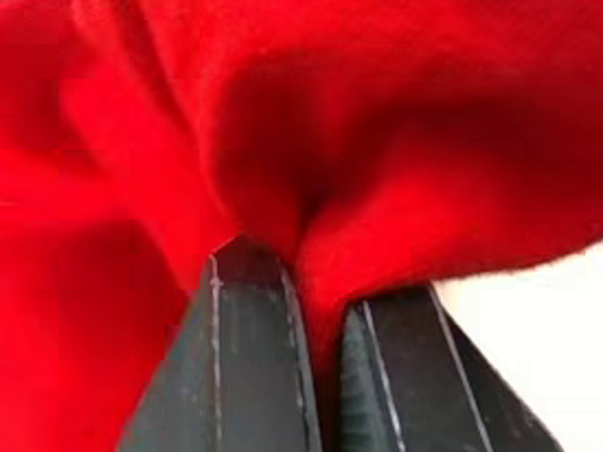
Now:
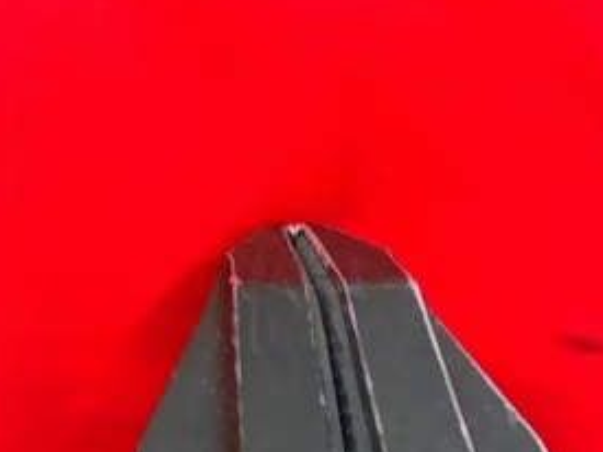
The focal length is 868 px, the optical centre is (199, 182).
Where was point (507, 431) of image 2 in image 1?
on the gripper
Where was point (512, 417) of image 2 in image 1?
on the gripper
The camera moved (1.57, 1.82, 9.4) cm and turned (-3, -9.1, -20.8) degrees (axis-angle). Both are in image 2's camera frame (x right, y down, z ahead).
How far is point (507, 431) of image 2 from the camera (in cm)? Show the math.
In image 1: it moves with the camera, so can't triangulate
Depth ≈ 6.3 cm
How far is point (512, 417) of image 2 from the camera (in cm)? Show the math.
In image 1: it moves with the camera, so can't triangulate
Depth ≈ 6.5 cm
